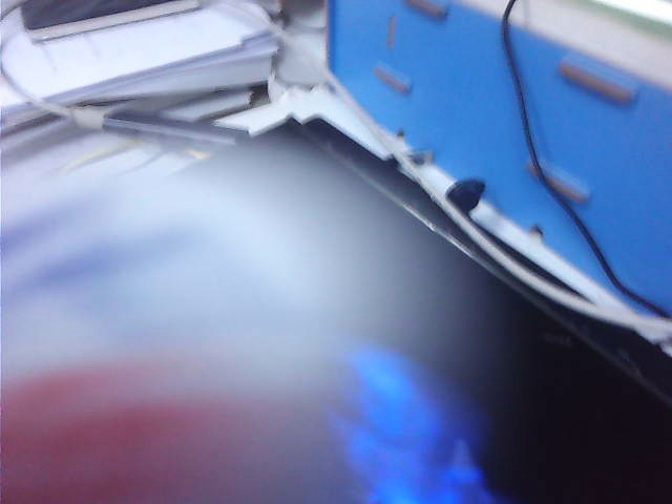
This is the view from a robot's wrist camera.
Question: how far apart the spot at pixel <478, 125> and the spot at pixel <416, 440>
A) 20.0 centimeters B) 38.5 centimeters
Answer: A

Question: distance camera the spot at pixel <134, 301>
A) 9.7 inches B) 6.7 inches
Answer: A

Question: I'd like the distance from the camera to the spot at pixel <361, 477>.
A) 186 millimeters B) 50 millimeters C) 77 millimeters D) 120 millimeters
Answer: A

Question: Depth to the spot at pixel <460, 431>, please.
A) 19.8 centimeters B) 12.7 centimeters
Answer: A

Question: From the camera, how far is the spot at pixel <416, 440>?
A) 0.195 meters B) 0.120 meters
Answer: A

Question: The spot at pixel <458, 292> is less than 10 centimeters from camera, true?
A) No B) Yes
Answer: A

